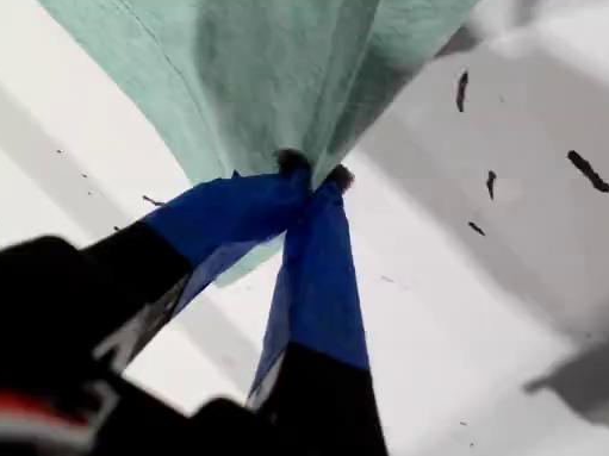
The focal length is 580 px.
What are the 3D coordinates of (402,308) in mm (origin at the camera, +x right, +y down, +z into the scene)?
(35, 29, 209)

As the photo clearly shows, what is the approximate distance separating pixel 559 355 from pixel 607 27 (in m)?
0.109

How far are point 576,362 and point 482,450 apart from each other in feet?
0.224

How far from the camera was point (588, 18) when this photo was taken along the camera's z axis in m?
0.127

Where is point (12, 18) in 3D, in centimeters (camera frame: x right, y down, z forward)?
(-9.9, -7.2, 19.8)

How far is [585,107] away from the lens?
140 mm

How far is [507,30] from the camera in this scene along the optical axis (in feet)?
0.447

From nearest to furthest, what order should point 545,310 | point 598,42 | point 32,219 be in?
point 598,42 < point 545,310 < point 32,219

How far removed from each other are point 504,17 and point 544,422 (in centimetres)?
14.9

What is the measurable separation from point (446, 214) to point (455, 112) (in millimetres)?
34

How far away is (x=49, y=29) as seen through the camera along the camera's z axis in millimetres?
195

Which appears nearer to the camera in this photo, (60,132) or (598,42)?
(598,42)

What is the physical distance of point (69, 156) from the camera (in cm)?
23.3

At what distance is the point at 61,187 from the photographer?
0.248m

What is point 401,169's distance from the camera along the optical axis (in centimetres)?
17.3

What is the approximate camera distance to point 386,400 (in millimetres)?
244

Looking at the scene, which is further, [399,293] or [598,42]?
[399,293]

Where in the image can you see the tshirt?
(274, 38)
